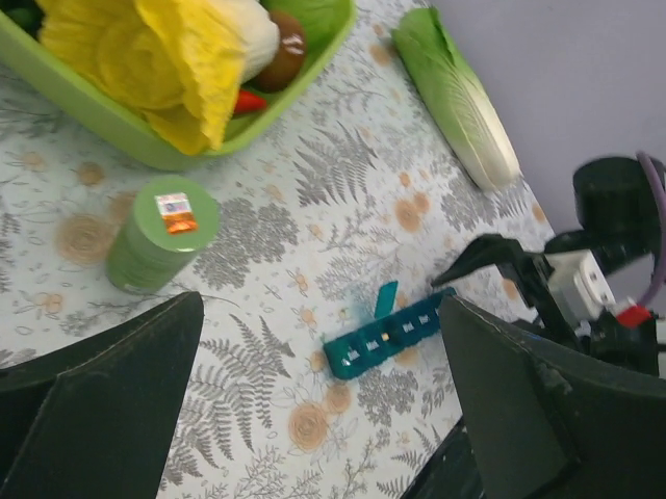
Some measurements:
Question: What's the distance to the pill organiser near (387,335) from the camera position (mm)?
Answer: Roughly 414 millimetres.

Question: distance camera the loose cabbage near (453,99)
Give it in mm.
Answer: Roughly 598 millimetres.

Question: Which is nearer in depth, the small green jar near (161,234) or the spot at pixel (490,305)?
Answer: The small green jar near (161,234).

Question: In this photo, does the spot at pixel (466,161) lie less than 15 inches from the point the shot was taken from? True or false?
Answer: False.

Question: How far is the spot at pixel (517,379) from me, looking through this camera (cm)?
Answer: Roughly 9.1 centimetres.

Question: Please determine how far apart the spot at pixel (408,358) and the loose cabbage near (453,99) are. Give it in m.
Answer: Roughly 0.385 metres.

